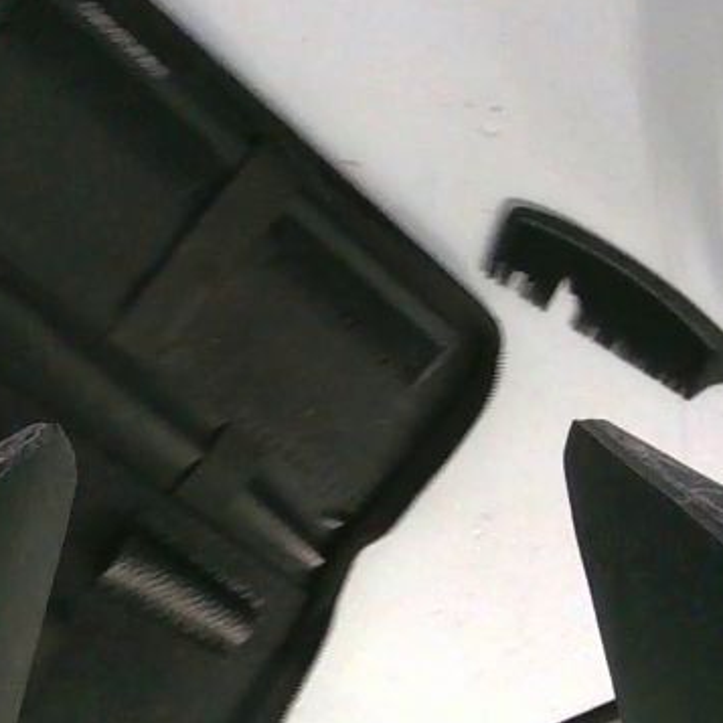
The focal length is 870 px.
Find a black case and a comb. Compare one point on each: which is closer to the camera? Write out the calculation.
Black case: pixel (57, 244), depth ≈ 26.9 cm
Comb: pixel (636, 316), depth ≈ 34.8 cm
Depths: 26.9 < 34.8
Answer: black case
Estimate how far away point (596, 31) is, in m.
0.327
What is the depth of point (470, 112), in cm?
31.6
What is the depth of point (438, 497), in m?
0.331
